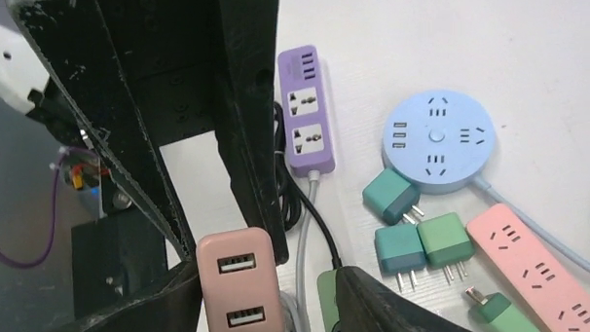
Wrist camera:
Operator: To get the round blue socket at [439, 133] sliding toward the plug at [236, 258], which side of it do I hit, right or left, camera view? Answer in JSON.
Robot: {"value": "right"}
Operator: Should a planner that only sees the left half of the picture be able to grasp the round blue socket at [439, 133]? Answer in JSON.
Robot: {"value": "no"}
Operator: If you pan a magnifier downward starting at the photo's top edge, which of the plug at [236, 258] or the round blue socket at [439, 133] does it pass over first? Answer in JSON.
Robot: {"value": "the round blue socket"}
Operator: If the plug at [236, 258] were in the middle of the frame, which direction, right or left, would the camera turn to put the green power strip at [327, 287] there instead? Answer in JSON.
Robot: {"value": "right"}
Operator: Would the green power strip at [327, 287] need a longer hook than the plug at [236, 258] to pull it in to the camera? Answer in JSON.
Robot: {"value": "yes"}
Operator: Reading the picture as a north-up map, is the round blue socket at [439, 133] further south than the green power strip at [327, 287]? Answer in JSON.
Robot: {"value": "no"}
